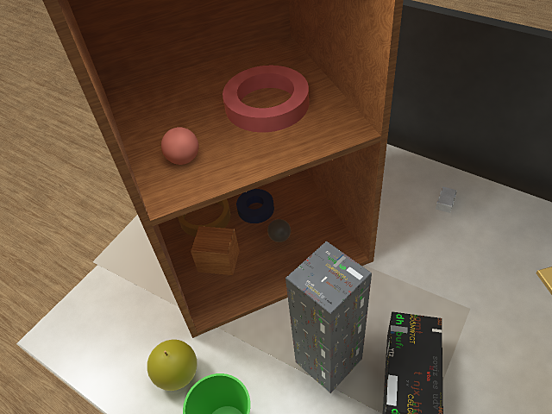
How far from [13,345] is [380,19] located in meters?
1.44

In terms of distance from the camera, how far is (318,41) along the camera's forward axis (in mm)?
706

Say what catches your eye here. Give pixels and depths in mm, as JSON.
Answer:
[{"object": "box", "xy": [329, 314], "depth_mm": 539}, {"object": "ball", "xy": [279, 230], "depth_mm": 842}]

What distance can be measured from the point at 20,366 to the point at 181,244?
88.8cm

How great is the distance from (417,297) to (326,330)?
0.27 m

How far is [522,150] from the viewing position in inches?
34.97

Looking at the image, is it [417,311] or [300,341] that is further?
[417,311]

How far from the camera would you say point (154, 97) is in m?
0.72

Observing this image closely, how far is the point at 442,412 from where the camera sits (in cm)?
60.6

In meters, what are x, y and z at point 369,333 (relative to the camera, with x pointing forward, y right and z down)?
(0.758, 0.140, 0.189)

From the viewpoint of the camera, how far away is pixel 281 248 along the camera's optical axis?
0.86m

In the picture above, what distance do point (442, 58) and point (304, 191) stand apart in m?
0.33

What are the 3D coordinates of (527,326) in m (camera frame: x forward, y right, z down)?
(0.746, 0.370, 0.176)

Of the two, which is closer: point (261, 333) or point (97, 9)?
point (97, 9)

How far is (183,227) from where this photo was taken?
2.929 ft

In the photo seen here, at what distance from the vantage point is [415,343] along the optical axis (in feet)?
2.18

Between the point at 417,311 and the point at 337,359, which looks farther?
the point at 417,311

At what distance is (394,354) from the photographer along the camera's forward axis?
2.158 ft
